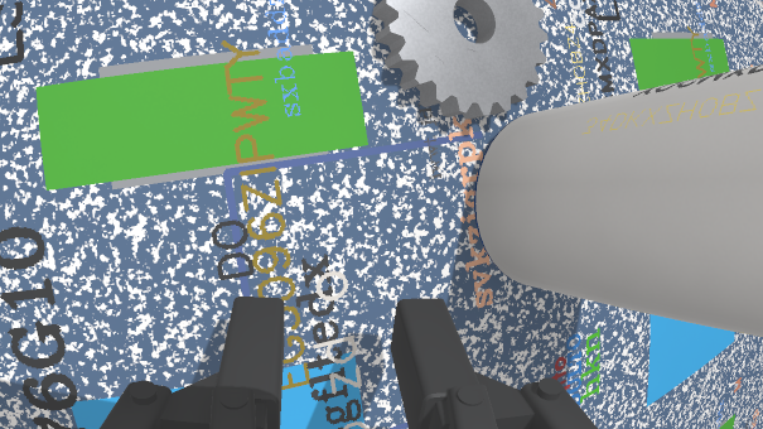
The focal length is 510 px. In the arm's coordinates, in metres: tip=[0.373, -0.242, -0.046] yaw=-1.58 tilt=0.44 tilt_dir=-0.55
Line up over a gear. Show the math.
Gear: pixel (436, 38)
Spot straight below the gripper: (315, 306)
Error right in the image: about 0.028 m
Error up in the image: about 0.071 m
Image right, in the arm's axes = (cos(yaw), sin(yaw)) = (cos(-1.58), sin(-1.58)) = (-0.009, -1.000)
Image up, in the arm's axes = (-sin(yaw), cos(yaw)) = (1.000, -0.009)
Move = error right * image right + error up * image up = 0.028 * (-0.009, -1.000) + 0.071 * (1.000, -0.009) = (0.071, -0.029) m
Target = tip + move = (0.373, -0.242) + (0.071, -0.029) = (0.444, -0.271) m
Length of the move = sqrt(0.071^2 + (-0.029)^2) = 0.077 m
Lined up already (within 0.02 m)? 0.077 >= 0.02, so no
